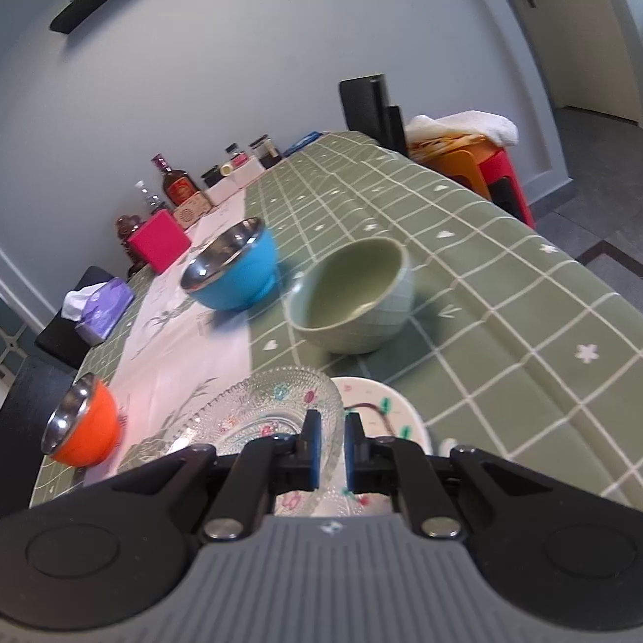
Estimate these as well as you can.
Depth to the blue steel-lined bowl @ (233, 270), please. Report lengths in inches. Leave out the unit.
15.2
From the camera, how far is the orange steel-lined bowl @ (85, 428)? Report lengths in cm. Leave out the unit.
34.6
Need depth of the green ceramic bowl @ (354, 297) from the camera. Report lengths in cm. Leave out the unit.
31.4
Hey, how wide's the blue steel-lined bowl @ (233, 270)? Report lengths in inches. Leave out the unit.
4.5
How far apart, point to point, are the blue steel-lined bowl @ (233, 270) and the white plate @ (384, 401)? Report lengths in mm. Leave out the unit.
243
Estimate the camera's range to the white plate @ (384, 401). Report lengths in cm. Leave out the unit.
21.6
